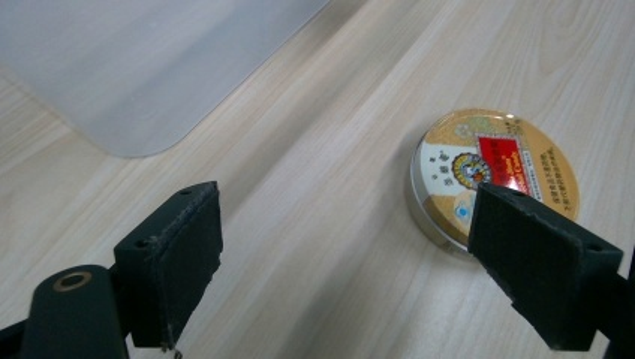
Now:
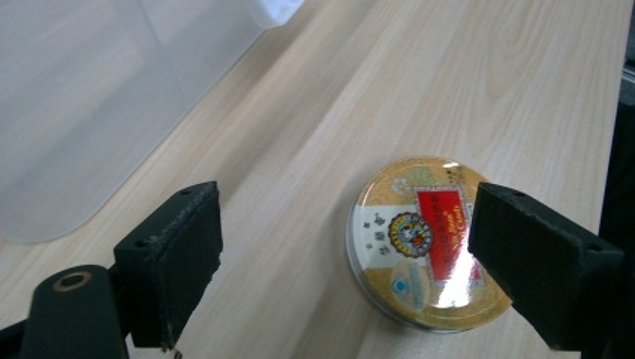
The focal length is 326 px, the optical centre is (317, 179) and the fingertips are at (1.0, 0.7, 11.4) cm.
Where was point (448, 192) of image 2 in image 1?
[506, 140]
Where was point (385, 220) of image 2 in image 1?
[449, 157]
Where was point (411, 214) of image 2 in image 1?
[472, 155]
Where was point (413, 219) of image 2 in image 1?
[474, 159]
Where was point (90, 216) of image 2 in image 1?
[177, 140]
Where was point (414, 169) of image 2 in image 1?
[475, 118]
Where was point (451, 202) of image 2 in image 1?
[509, 149]
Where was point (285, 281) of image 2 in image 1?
[344, 216]
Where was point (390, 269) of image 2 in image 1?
[453, 197]
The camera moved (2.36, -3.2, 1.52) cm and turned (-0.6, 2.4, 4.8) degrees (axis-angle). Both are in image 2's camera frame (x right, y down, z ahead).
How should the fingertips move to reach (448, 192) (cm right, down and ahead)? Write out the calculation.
Same point in image 1: (506, 140)
Lens distortion: small
Without the rotation = (506, 140) rotated by (0.6, -2.4, -4.8) degrees = (485, 123)
Shift in y = 123 − 192 = -69 px
Pixels from centre = 123 − 179 = -56 px
Depth = (focal length × move down − pixels from centre × move ahead) ÷ shift = (326 × (-3.2) − (-56) × 1.52) ÷ (-69) = (-1043.2 − (-85.12)) ÷ (-69) = -958.08 ÷ (-69) = 13.9 cm
Right of the camera = (x − centre x) × depth ÷ focal length = (448 − 317) × 13.9 ÷ 326 = 5.6 cm
Down from the camera = (y − centre y) × depth ÷ focal length = (192 − 179) × 13.9 ÷ 326 = 0.6 cm
From the fingertips = (right, down, depth) − fingertips = (5.6, 0.6, 13.9) − (1.0, 0.7, 11.4) = (4.6, -0.1, 2.5) cm
Between the fingers? no
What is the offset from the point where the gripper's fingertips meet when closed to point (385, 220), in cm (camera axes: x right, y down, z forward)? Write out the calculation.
Same point in image 1: (449, 157)
Lens distortion: small
Without the rotation = (449, 157) rotated by (0.6, -2.4, -4.8) degrees = (431, 144)
Shift in y = 144 − 220 = -76 px
Pixels from centre = 144 − 179 = -35 px
Depth = (focal length × move down − pixels from centre × move ahead) ÷ shift = (326 × (-3.2) − (-35) × 1.52) ÷ (-76) = (-1043.2 − (-53.2)) ÷ (-76) = -990 ÷ (-76) = 13.0 cm
Right of the camera = (x − centre x) × depth ÷ focal length = (385 − 317) × 13.0 ÷ 326 = 2.7 cm
Down from the camera = (y − centre y) × depth ÷ focal length = (220 − 179) × 13.0 ÷ 326 = 1.6 cm
From the fingertips = (right, down, depth) − fingertips = (2.7, 1.6, 13.0) − (1.0, 0.7, 11.4) = (1.7, 0.9, 1.6) cm
Between the fingers? maybe
